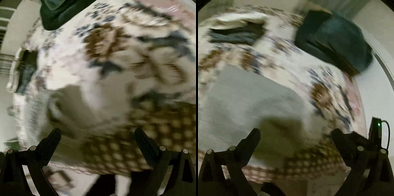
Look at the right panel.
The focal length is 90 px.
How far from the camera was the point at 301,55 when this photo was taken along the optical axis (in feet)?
1.79

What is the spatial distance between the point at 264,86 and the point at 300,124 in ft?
0.65

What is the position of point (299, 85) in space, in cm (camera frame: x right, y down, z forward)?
(1.6, -5.9, 41.9)

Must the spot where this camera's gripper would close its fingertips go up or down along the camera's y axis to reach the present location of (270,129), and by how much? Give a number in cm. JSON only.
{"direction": "down", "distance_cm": 6.2}

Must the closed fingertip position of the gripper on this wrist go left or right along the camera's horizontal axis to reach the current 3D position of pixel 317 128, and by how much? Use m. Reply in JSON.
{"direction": "right", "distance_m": 0.090}

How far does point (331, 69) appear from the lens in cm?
62.2

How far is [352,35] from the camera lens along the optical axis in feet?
1.59

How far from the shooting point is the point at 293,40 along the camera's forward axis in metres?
0.60

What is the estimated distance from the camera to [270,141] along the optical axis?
0.26 m

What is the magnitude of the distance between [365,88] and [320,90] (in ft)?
1.74

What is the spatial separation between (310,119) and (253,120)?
215mm

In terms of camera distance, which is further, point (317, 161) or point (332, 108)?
point (332, 108)

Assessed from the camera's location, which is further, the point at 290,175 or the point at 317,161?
the point at 317,161

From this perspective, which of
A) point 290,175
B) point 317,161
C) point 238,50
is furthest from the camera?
point 238,50

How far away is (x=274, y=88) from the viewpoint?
355 millimetres

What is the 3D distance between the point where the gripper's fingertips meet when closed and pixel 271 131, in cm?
18.1

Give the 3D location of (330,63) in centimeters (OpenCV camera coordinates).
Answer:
(24.3, -24.7, 59.2)

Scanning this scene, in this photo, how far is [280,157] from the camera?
253 millimetres

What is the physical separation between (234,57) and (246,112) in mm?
295

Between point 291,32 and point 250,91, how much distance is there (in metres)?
0.65

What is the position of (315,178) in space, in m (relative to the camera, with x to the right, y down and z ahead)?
(0.076, 0.311, 0.249)

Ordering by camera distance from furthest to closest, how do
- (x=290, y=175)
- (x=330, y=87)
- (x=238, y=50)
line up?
(x=330, y=87) > (x=238, y=50) > (x=290, y=175)

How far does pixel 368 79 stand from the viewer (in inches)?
25.07

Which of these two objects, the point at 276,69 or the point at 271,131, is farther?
the point at 276,69

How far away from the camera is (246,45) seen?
0.40m

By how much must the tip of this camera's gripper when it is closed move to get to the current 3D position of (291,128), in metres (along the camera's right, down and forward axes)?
(-0.014, 0.067, 0.183)

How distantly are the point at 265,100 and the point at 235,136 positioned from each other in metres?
0.16
